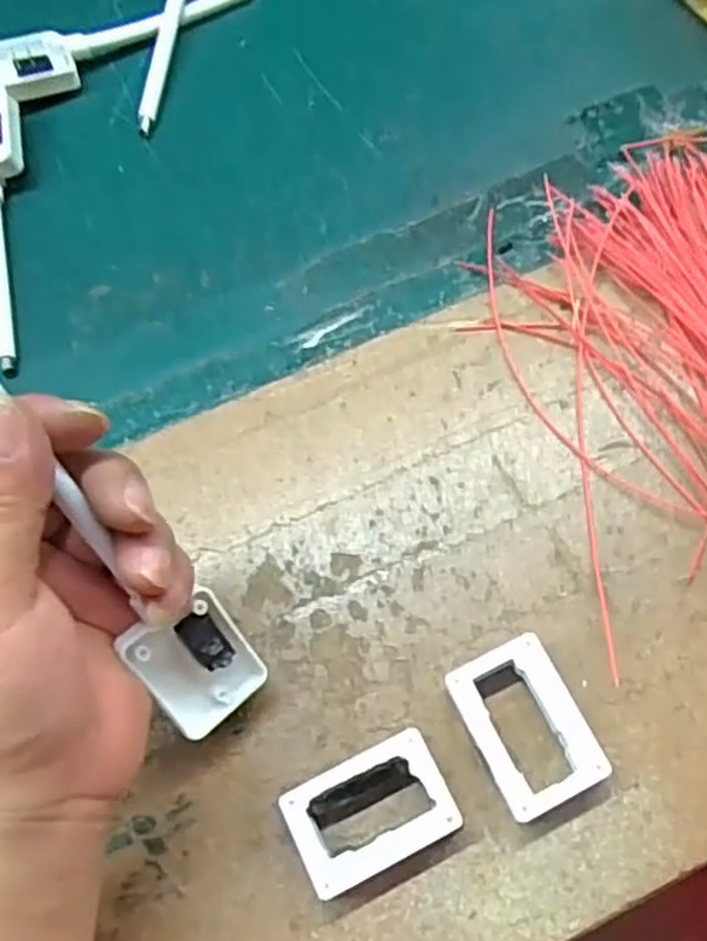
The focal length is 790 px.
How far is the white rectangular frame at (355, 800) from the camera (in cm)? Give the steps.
Edge pixels: (296, 851), (442, 774)
Physical size ~ 6.1 cm
Size in pixels = sqrt((442 - 296)**2 + (851 - 774)**2) = 165 px
Distance from the camera = focal length * physical size / size in pixels = 790 * 6.1 / 165 = 29.2 cm
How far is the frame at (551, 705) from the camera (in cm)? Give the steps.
Edge pixels: (491, 650), (571, 801)
Physical size ~ 6.6 cm
Size in pixels = sqrt((571 - 491)**2 + (801 - 650)**2) = 171 px
Distance from the camera = focal length * physical size / size in pixels = 790 * 6.6 / 171 = 30.5 cm
